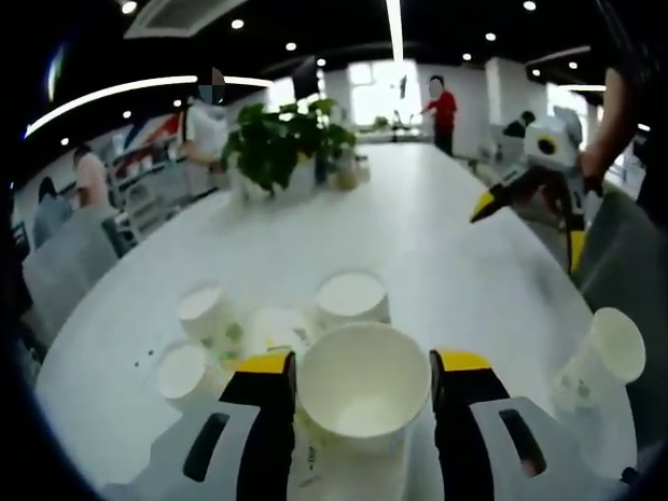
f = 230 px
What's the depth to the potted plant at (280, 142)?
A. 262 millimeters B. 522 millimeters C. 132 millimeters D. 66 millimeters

B

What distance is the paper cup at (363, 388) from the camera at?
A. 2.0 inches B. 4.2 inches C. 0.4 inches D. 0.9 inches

B

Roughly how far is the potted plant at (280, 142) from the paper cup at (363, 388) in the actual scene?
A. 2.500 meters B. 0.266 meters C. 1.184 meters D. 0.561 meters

D

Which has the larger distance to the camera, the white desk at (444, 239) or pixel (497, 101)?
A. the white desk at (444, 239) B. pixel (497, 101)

B

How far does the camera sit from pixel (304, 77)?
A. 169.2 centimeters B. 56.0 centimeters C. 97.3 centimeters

A

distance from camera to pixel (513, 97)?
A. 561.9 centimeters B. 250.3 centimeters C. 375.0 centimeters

B

